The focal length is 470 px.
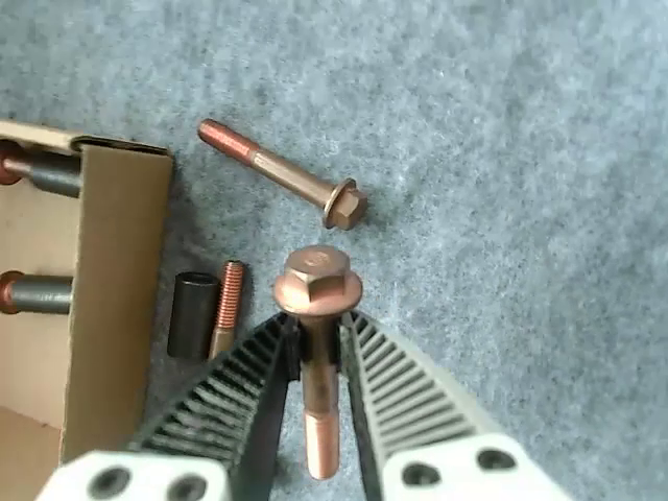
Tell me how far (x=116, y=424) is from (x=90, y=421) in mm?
19

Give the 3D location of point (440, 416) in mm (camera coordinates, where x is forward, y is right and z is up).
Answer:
(88, 20, -31)

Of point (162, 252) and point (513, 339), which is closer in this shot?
point (513, 339)

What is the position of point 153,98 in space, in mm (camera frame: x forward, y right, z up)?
(201, -77, 65)

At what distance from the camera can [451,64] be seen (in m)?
0.167

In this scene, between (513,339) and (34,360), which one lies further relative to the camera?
(34,360)

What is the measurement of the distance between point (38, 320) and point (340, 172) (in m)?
0.169

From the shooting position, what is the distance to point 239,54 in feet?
0.617

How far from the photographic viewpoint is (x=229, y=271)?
0.638ft

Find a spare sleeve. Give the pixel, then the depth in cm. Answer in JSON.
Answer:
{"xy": [191, 330], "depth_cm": 19.4}

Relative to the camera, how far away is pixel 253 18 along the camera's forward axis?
0.185 metres

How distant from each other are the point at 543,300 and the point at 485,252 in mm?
26

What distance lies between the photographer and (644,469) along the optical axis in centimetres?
16.5

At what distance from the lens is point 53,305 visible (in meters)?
0.208

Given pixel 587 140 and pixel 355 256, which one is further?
pixel 355 256

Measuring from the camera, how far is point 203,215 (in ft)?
0.663

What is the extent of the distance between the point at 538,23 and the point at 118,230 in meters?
0.166

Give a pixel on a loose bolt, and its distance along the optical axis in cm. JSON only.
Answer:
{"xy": [286, 174], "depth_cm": 18.0}

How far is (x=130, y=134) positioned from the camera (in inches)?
8.14
